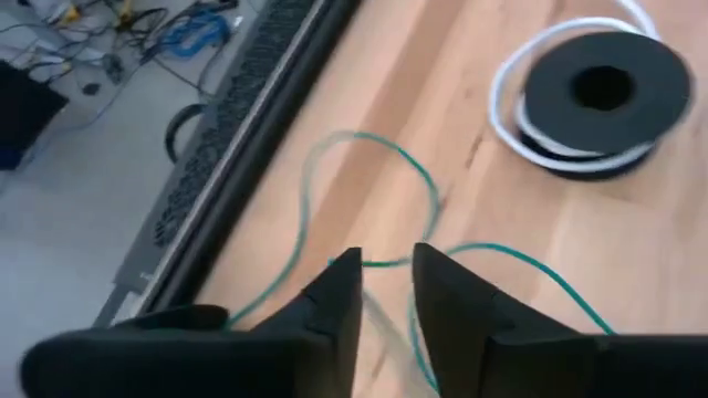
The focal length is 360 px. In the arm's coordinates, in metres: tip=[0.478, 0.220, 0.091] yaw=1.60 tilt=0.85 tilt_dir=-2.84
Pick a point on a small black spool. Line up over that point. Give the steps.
Small black spool: at (608, 83)
Where the gripper would land: (427, 311)
Gap right in the picture ≈ 0.101 m
Gap up in the picture ≈ 0.095 m
Picture right, in the arm's axes = (cos(yaw), sin(yaw)) = (cos(1.60), sin(1.60)) = (-0.029, 1.000)
Picture up, in the arm's axes = (-sin(yaw), cos(yaw)) = (-1.000, -0.029)
Move = gap right × picture right + gap up × picture up = 0.101 × (-0.029, 1.000) + 0.095 × (-1.000, -0.029) = (-0.098, 0.098) m
Goal = tip + move = (0.478, 0.220) + (-0.098, 0.098) = (0.380, 0.318) m
Length of the move = √((-0.098)² + 0.098²) = 0.139 m
Lined up already (within 0.02 m)? 0.139 ≥ 0.02, so no
